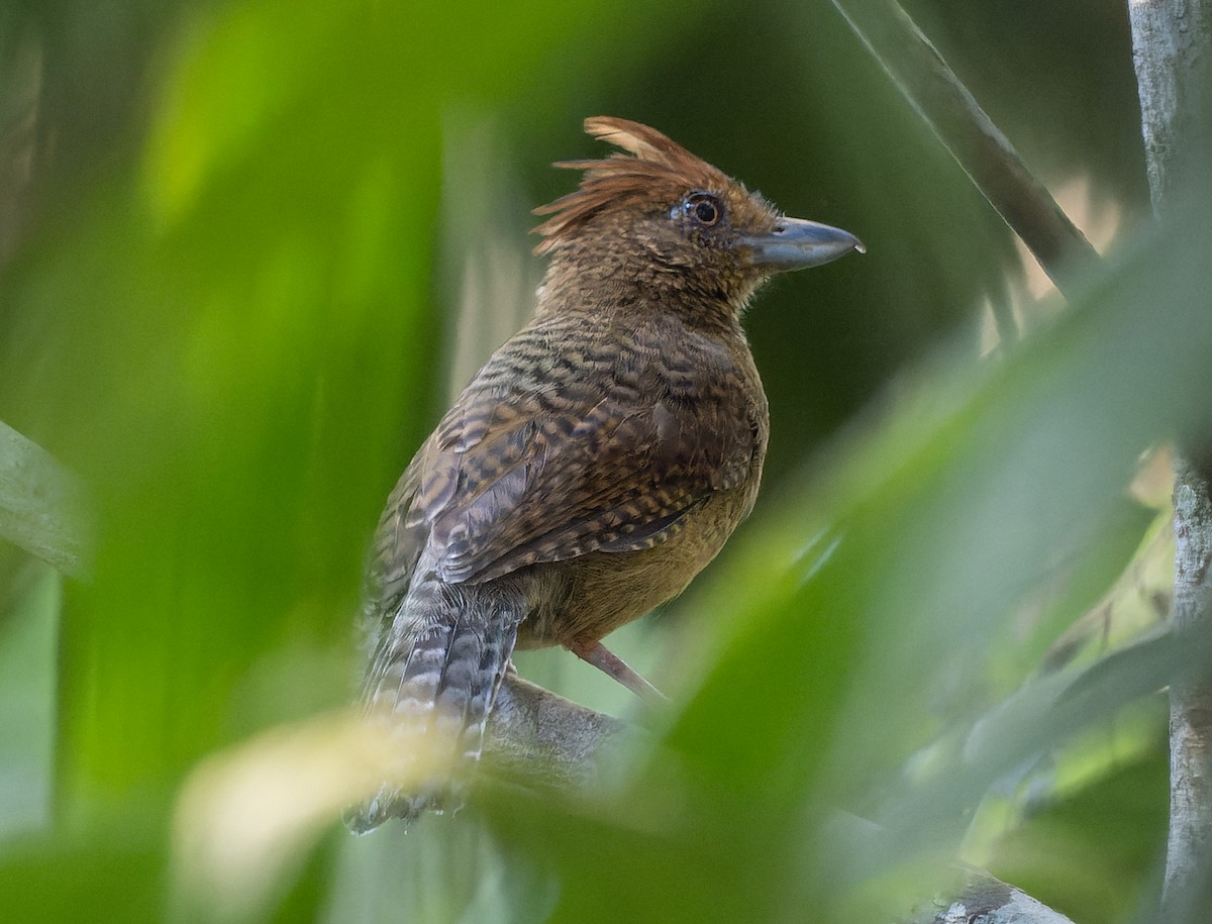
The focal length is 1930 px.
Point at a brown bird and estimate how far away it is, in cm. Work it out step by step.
Pixel: (584, 442)
Edges: (362, 826), (734, 181)
Size in the image = √((734 - 362)² + (826 - 181)²) = 745 px
True size ≈ 17.5 cm
Distance = focal length · true size / size in the image = 1930 · 17.5 / 745 = 45.3 cm
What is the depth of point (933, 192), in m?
0.459
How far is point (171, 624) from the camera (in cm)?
22.6
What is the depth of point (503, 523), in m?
0.420
